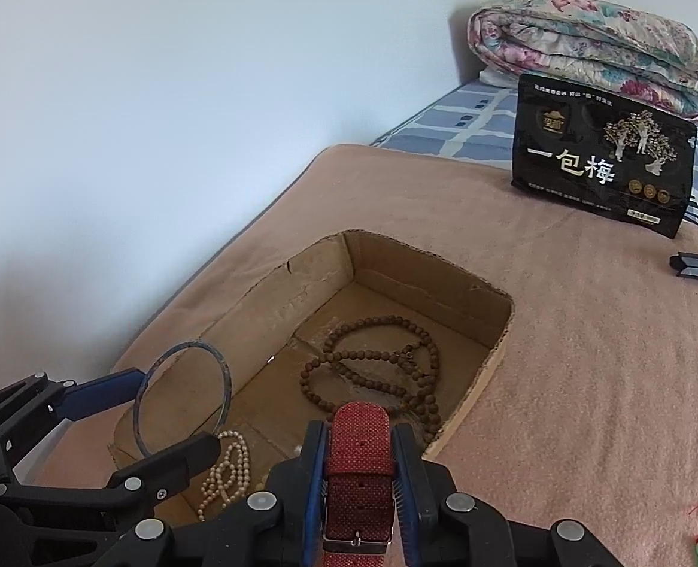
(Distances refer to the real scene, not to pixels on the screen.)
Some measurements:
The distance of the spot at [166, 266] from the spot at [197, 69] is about 243 millimeters.
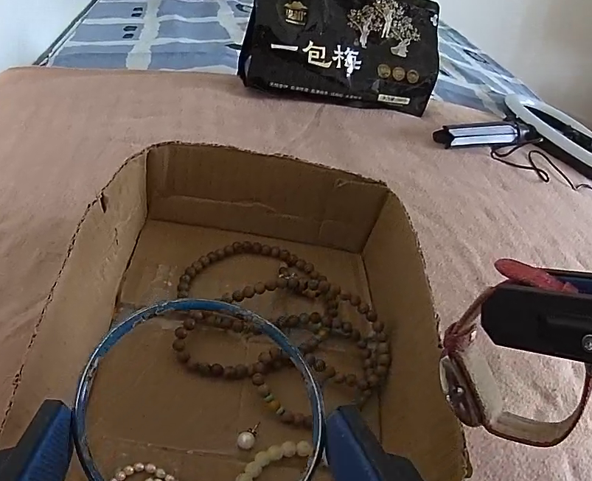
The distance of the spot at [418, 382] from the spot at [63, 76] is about 477 millimeters.
